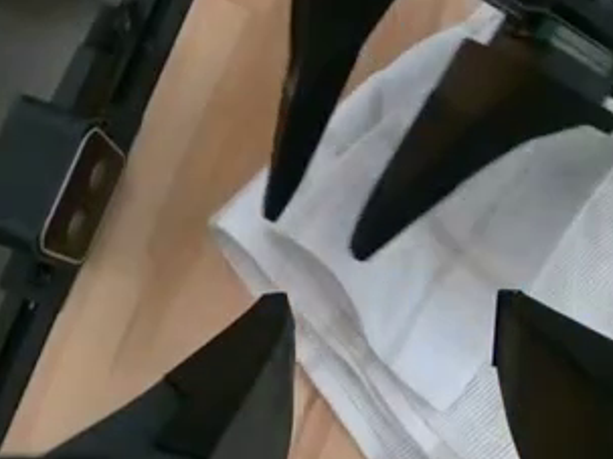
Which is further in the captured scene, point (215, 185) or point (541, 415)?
point (215, 185)

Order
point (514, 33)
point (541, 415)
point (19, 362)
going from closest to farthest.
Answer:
point (541, 415) < point (514, 33) < point (19, 362)

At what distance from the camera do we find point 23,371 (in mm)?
242

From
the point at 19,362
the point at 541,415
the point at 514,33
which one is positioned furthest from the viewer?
the point at 19,362

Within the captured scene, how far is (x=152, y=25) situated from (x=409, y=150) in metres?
0.136

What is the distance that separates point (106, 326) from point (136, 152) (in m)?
0.067

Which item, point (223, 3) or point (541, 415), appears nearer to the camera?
point (541, 415)

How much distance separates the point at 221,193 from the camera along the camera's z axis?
0.256 meters

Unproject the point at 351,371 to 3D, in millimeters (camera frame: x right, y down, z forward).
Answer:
(17, 54, 251)

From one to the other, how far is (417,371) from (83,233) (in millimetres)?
133

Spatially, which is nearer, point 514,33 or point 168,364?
point 514,33

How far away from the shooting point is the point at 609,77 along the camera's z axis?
6.22 inches

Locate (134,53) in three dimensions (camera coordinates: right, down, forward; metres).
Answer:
(-0.068, -0.070, 0.263)

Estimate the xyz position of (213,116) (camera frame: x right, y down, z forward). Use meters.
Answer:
(-0.036, -0.045, 0.260)

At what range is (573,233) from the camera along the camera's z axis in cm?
26.5

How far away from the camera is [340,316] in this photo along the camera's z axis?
0.832ft

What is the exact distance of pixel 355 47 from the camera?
0.157 metres

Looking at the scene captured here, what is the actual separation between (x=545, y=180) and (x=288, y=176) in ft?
0.446

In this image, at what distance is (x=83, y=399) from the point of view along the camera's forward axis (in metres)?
0.243

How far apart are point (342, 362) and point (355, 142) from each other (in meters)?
0.086

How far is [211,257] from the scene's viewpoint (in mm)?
253

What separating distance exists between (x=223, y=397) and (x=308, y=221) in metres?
0.187

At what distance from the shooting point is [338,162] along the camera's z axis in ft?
0.850
